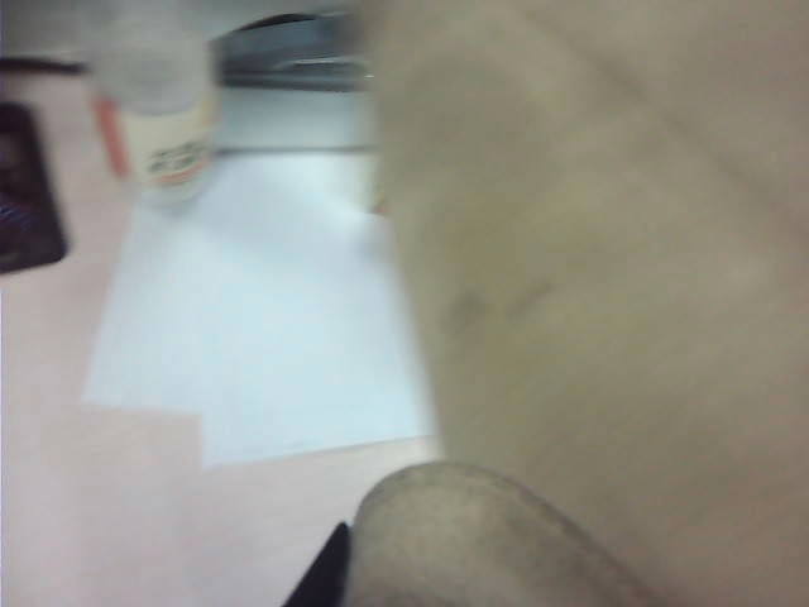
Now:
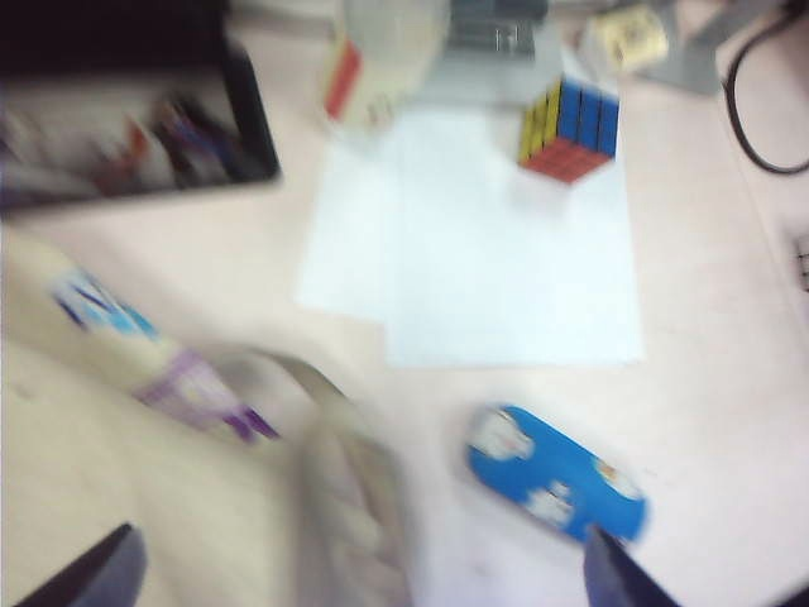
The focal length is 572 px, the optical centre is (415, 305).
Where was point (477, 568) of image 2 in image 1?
out of view
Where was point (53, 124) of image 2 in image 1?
out of view
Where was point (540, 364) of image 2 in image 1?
[409, 437]
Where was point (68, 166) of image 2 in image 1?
out of view
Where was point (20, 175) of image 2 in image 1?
out of view
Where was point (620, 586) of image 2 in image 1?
on the gripper
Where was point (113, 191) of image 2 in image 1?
out of view
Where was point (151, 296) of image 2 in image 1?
out of view
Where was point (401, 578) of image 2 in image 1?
out of view
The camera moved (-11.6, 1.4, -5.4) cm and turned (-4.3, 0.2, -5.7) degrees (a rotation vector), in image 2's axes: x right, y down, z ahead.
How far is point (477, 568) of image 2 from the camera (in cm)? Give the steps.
In image 1: out of view, so can't triangulate
Depth by eye ≈ 41.5 cm
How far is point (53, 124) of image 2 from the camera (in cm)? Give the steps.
In image 1: out of view, so can't triangulate
Depth by eye ≈ 37.5 cm
